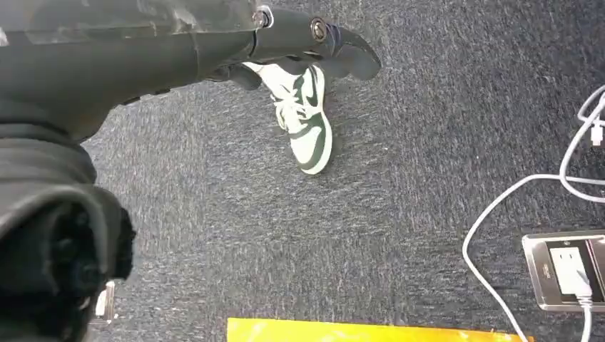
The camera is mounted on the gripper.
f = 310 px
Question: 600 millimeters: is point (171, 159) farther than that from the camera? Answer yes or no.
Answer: yes

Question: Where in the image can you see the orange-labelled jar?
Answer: I'd need a view that shows the orange-labelled jar, and this one doesn't.

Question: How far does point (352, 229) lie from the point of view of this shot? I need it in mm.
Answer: 569 millimeters, roughly.

